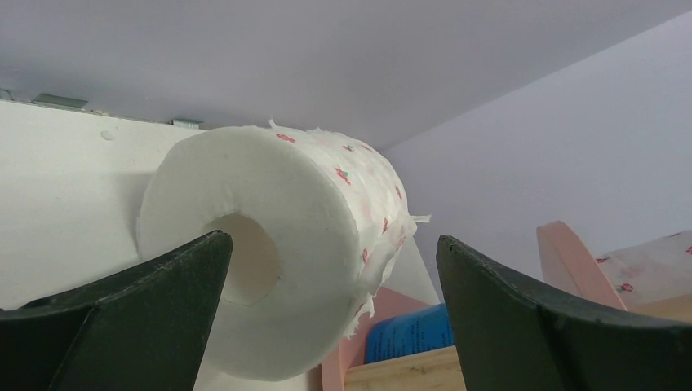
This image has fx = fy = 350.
Query: How far should the hand move laterally to line up with the loose white dotted roll at (318, 212)?
Result: 0.4 cm to the left.
